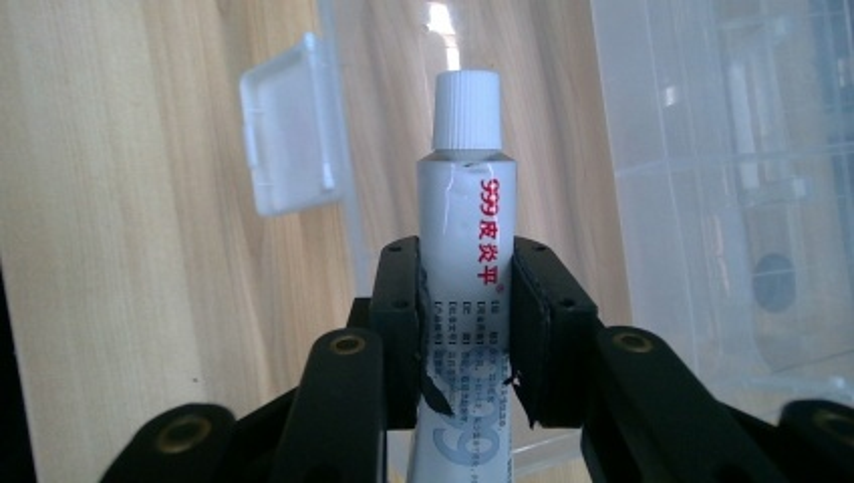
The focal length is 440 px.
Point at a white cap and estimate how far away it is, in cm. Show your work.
Location: (466, 119)
Edges: (467, 71), (467, 147)
Size in pixels = 147 − 71 = 76 px
Physical size ≈ 1.6 cm
Distance = focal length × physical size ÷ size in pixels = 440 × 1.6 ÷ 76 = 9.3 cm
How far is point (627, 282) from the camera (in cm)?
31.8
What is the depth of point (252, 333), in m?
0.252
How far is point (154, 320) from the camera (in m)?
0.239
